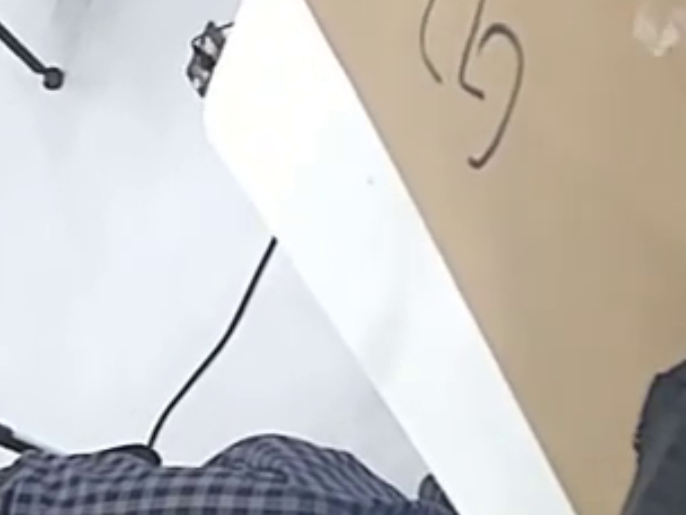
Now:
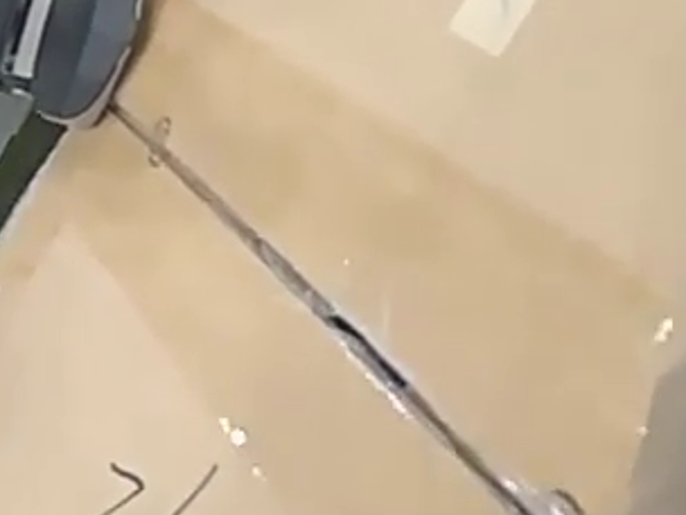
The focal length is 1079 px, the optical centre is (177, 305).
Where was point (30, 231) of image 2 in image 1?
out of view
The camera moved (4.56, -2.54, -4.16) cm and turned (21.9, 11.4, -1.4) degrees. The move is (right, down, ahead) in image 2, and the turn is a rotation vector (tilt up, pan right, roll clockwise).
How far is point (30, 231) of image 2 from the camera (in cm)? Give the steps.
In image 1: out of view, so can't triangulate
Depth by eye ~ 34.9 cm
